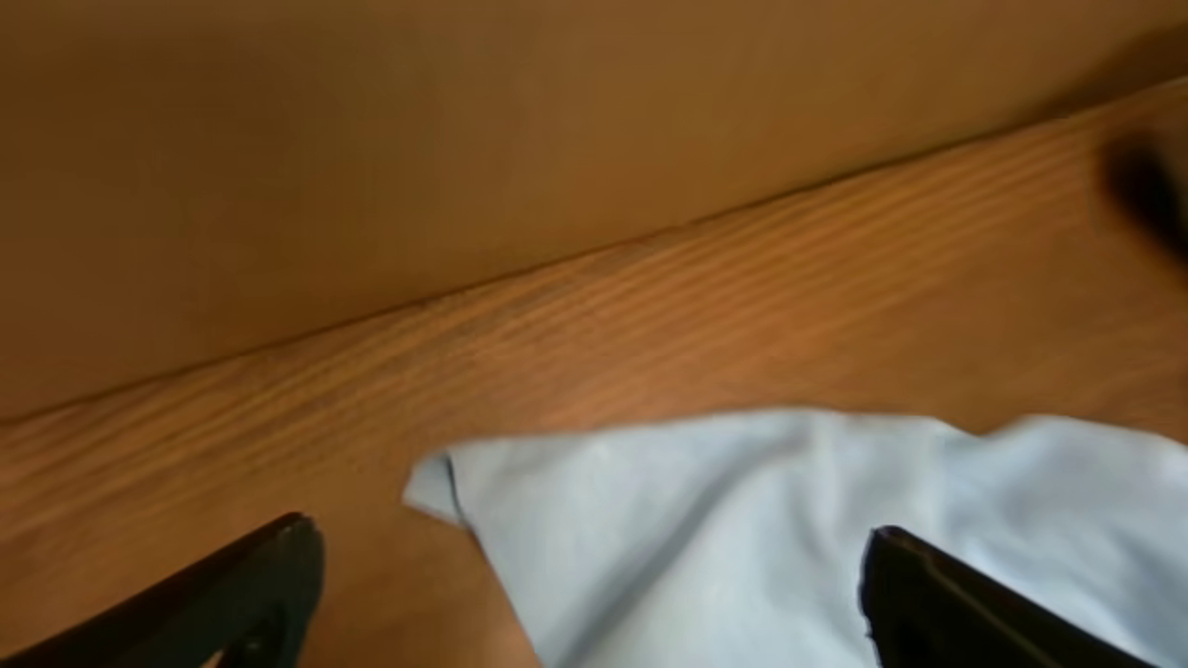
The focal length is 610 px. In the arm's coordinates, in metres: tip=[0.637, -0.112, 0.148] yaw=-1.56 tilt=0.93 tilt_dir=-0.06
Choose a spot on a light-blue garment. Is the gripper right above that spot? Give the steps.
Light-blue garment: pixel (674, 531)
Going straight down, the gripper lands at: (551, 602)
Offset right in the picture ≈ 0.049 m
Offset up in the picture ≈ 0.027 m
Picture right, in the arm's axes = (cos(yaw), sin(yaw)) = (cos(-1.56), sin(-1.56)) = (0.011, -1.000)
Picture up, in the arm's axes = (-sin(yaw), cos(yaw)) = (1.000, 0.011)
Move = offset right × picture right + offset up × picture up = 0.049 × (0.011, -1.000) + 0.027 × (1.000, 0.011) = (0.028, -0.049) m
Target = tip + move = (0.637, -0.112) + (0.028, -0.049) = (0.665, -0.161) m
Length of the move = √(0.028² + (-0.049)²) = 0.056 m
Lined up (within 0.02 m)? 0.056 ≥ 0.02, so no
